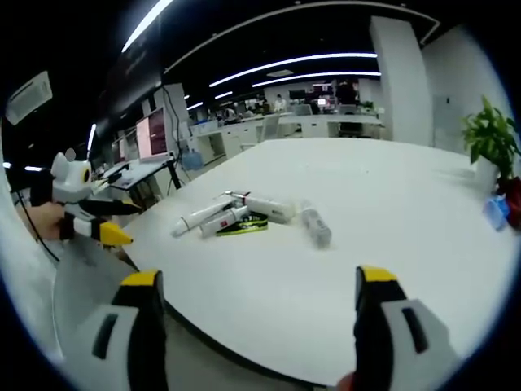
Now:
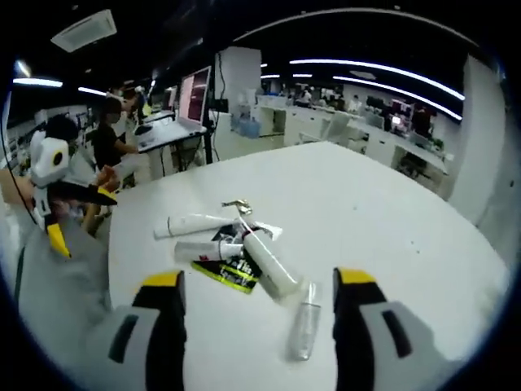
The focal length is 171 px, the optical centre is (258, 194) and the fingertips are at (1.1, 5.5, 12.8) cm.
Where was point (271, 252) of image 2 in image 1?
[264, 199]
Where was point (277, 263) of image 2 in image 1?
[272, 203]
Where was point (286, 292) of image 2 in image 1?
[289, 216]
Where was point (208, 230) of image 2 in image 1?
[215, 213]
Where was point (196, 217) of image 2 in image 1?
[201, 211]
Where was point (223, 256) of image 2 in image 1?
[237, 217]
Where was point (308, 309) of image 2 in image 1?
[309, 212]
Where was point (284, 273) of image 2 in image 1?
[281, 205]
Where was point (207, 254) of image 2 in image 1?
[226, 219]
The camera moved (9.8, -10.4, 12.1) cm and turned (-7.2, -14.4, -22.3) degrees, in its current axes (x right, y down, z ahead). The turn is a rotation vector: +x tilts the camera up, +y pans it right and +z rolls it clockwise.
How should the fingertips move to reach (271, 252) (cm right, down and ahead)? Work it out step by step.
Same point in image 1: (264, 199)
Lens distortion: small
Without the rotation = (264, 199) rotated by (7.2, 14.4, 22.3) degrees = (309, 188)
Shift in y = 188 - 252 = -64 px
Pixels from centre = 188 - 194 = -6 px
Depth = (focal length · move down - pixels from centre · move ahead) / shift = (171 · (-10.4) - (-6) · 12.1) / (-64) = (-1778.4 - (-72.6)) / (-64) = -1705.8 / (-64) = 26.7 cm
Right of the camera ≈ 2.0 cm
Down from the camera ≈ 9.3 cm
From the fingertips = (right, down, depth) - fingertips = (2.0, 9.3, 26.7) - (1.1, 5.5, 12.8) = (0.9, 3.8, 13.9) cm
Would the fingertips close on that exact spot? no
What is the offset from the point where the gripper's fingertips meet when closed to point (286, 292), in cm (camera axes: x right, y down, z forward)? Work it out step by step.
Same point in image 1: (289, 216)
Lens distortion: too large to triangulate
Depth by eye ≈ 22.1 cm
Right of the camera ≈ 4.1 cm
Down from the camera ≈ 14.5 cm
From the fingertips = (right, down, depth) - fingertips = (4.1, 14.5, 22.1) - (1.1, 5.5, 12.8) = (3.0, 9.0, 9.3) cm
Would the fingertips close on that exact spot? no
